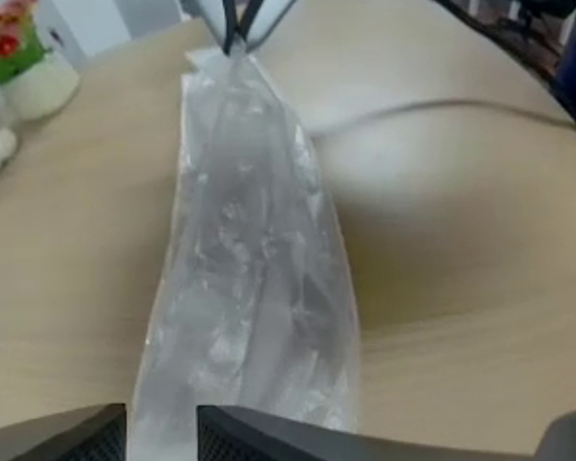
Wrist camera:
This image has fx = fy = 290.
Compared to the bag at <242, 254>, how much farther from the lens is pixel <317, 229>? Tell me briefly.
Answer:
Just about 3.2cm.
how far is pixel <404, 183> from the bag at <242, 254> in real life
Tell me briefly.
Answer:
12.7cm or so.
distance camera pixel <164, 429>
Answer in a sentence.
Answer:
It's about 12.4cm away.
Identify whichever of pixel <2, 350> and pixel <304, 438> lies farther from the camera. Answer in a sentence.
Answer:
Pixel <2, 350> is further away.
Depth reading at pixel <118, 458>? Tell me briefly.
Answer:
7.4cm.
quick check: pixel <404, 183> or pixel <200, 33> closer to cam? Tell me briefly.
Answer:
pixel <404, 183>
